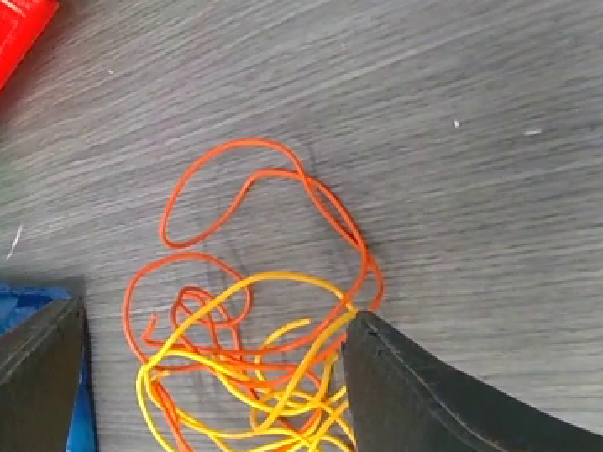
**whether the surface at (296, 269) is farther from the viewer than the surface at (548, 73)**
Yes

**whether the surface at (177, 116) is farther from the viewer than the surface at (415, 405)**
Yes

**whether the surface at (477, 417) is farther from the viewer than the surface at (14, 276)**
No

**From where this photo was taken, how far away is the surface at (209, 298)? Roughly is fine.**
0.26 meters

**I want to know how far the surface at (209, 298) is from the surface at (415, 405). Roughly is fine.**
0.17 meters

**What's the 3D distance the surface at (477, 417) to the surface at (14, 276)? Roughly is fine.**
0.30 meters

**Could you work out the distance between the surface at (177, 116) and the surface at (296, 269)? Roughly is fine.**
0.08 meters

